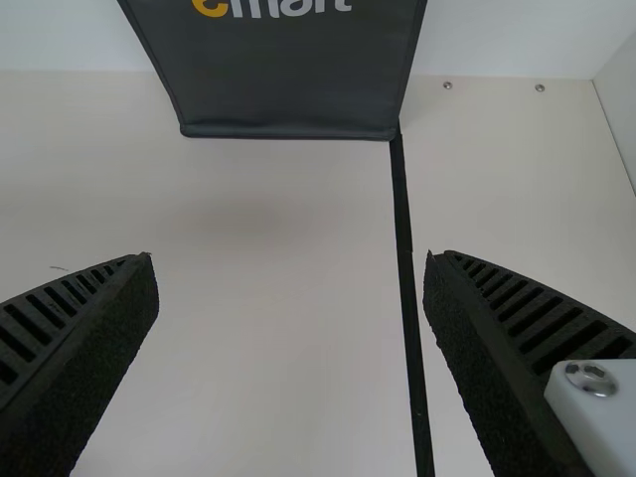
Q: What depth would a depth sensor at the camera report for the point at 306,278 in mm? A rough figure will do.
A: Roughly 450mm.
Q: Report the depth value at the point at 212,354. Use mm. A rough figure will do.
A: Roughly 413mm.
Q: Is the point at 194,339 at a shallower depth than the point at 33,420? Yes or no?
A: No.
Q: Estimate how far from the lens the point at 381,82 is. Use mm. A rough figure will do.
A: Roughly 456mm.
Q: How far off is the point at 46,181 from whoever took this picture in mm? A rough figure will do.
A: Roughly 502mm.
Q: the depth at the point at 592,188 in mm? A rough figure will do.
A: Roughly 507mm.
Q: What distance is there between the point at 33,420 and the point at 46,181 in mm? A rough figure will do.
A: Roughly 546mm.
